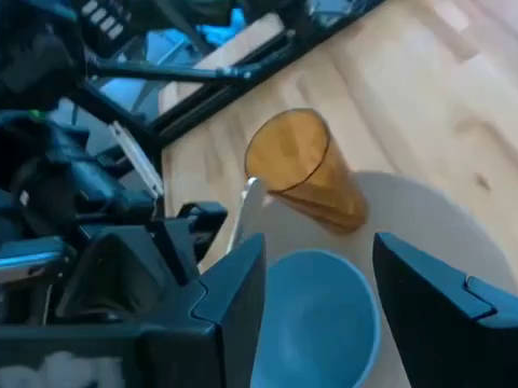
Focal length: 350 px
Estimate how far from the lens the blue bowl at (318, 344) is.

0.381 m.

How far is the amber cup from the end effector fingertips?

0.271 m.

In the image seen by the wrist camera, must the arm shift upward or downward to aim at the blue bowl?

Down.

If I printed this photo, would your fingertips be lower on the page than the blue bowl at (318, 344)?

No.

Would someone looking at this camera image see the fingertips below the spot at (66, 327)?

No.

